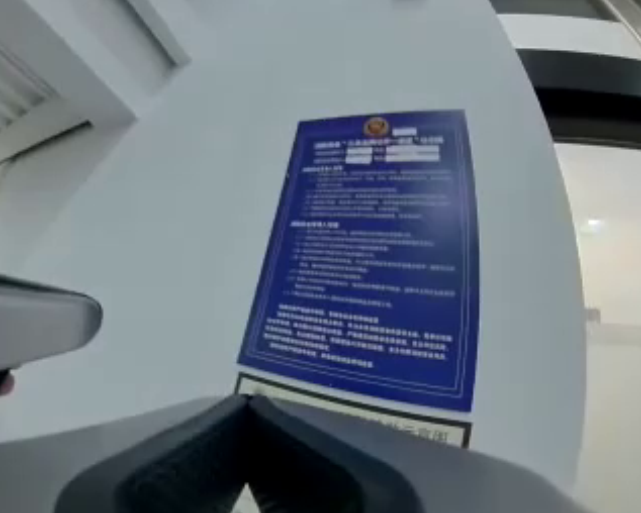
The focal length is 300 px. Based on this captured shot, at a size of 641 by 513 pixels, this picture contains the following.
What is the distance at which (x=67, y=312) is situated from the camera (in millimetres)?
106

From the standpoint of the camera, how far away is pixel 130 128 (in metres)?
0.801

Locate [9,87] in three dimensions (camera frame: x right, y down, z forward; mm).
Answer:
(-1545, -884, 935)

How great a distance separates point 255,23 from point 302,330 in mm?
983

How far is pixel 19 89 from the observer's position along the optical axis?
37.91 inches

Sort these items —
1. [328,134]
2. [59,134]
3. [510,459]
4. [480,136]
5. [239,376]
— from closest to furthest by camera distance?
[510,459], [239,376], [480,136], [328,134], [59,134]

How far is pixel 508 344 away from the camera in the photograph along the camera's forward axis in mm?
336

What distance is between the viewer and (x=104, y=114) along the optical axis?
806 millimetres

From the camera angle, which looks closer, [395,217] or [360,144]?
[395,217]

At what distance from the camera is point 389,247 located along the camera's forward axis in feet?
1.368

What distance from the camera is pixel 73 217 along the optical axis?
698mm

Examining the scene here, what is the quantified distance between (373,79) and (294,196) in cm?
30.3

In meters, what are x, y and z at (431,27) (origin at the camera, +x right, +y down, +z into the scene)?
(0.270, -0.511, 0.593)

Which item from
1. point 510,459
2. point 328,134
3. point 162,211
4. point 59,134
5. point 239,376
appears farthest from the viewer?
point 59,134

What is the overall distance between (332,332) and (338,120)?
0.378 meters

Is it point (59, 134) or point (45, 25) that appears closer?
point (45, 25)

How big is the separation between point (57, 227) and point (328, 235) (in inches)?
33.19

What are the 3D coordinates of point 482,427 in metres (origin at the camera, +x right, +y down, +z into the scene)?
(0.185, 0.187, 0.308)

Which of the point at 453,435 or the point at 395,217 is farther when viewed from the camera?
the point at 395,217

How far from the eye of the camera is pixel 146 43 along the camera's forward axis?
79.5 cm

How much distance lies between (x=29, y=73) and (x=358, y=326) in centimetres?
173.3

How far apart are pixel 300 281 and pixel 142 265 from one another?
0.338 meters

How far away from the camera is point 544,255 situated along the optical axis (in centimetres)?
36.3
